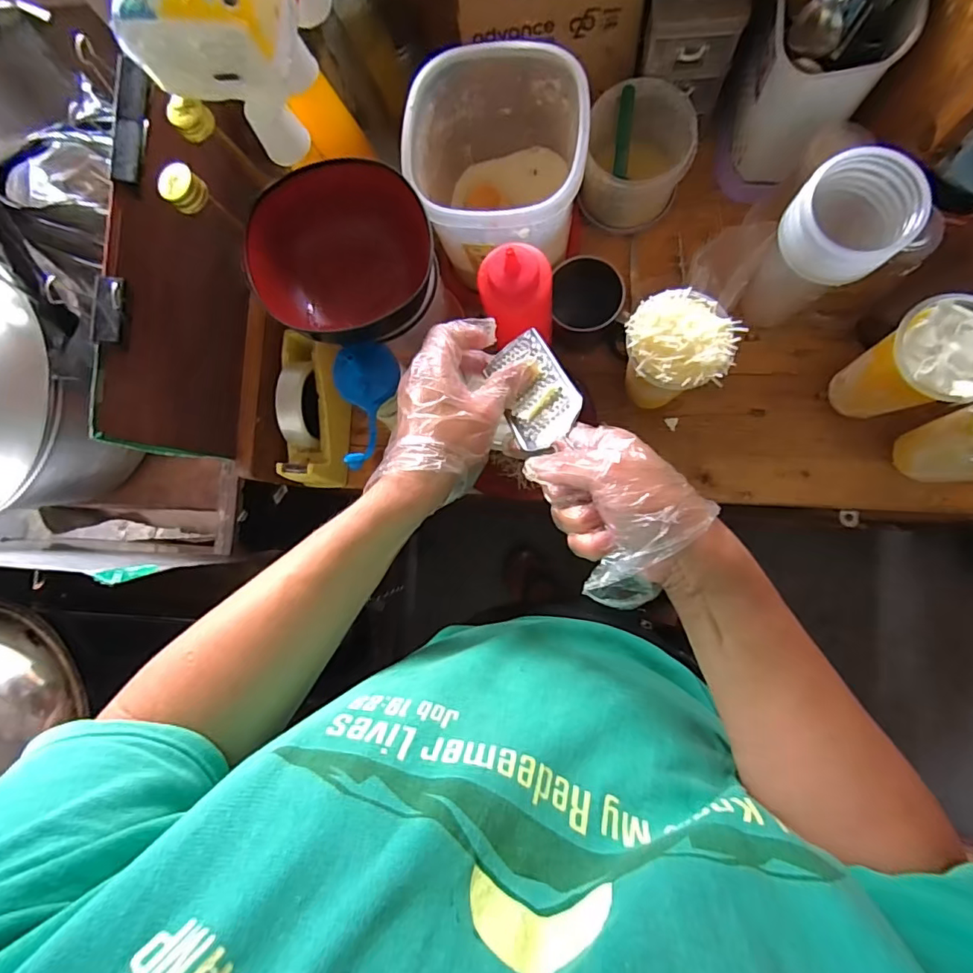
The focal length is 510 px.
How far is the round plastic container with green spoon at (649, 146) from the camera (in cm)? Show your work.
Edge pixels: (638, 77), (638, 230)
True span parallel to the image plane: about 17.4 cm
Apparent span = 230 - 77 = 153 px
Depth = focal length * true span / apparent span = 510 * 17.4 / 153 = 58.0 cm
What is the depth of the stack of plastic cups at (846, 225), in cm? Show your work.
Edge pixels: (736, 310), (921, 168)
True span parallel to the image plane: about 22.2 cm
Apparent span = sqrt((921 - 736)^2 + (310 - 168)^2) = 233 px
Depth = focal length * true span / apparent span = 510 * 22.2 / 233 = 48.6 cm
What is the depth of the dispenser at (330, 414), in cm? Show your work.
Edge pixels: (313, 340), (312, 487)
True span parallel to the image plane: about 16.6 cm
Apparent span = sqrt((313 - 312)^2 + (487 - 340)^2) = 147 px
Depth = focal length * true span / apparent span = 510 * 16.6 / 147 = 57.6 cm
